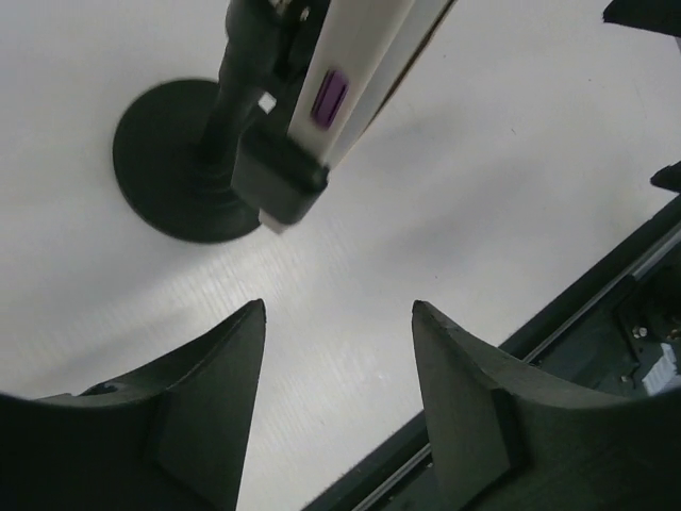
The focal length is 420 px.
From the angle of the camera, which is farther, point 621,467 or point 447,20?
point 447,20

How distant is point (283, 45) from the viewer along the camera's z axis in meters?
0.138

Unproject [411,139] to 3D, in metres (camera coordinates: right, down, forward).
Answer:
(0.059, -0.106, 0.361)

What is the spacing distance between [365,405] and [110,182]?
23.3 cm

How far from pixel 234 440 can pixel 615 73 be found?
1.999ft

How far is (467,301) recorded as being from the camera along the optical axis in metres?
0.370

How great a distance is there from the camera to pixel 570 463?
5.2cm

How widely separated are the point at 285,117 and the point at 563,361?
0.406m

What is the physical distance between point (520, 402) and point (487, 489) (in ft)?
0.074

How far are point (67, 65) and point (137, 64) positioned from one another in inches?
1.56

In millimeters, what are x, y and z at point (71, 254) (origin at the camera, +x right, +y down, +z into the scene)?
(-160, -4, 244)

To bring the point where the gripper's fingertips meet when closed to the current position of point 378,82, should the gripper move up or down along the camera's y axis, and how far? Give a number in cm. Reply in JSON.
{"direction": "up", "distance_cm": 5.7}

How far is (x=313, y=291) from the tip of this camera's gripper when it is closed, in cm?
15.9

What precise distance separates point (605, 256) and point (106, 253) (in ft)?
1.596

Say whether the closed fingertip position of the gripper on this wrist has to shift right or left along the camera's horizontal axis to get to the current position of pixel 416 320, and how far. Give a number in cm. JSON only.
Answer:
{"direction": "right", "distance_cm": 2.7}

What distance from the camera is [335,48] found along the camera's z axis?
76 mm

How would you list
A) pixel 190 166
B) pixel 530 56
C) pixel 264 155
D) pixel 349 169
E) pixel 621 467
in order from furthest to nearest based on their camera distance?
pixel 530 56 > pixel 349 169 > pixel 190 166 > pixel 264 155 > pixel 621 467

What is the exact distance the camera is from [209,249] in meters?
0.278

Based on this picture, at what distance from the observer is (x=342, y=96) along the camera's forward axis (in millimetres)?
84

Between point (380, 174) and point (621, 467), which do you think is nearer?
point (621, 467)

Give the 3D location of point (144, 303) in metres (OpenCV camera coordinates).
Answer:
(-0.124, 0.026, 0.258)

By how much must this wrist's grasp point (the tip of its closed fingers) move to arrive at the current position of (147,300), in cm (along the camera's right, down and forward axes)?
(-12.0, 0.7, 10.9)

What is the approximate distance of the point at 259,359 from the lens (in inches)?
5.46

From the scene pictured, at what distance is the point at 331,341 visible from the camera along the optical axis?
310 millimetres

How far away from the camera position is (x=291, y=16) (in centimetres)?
13.2

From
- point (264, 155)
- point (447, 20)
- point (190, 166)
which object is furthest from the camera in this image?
point (447, 20)

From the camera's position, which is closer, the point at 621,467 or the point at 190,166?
the point at 621,467
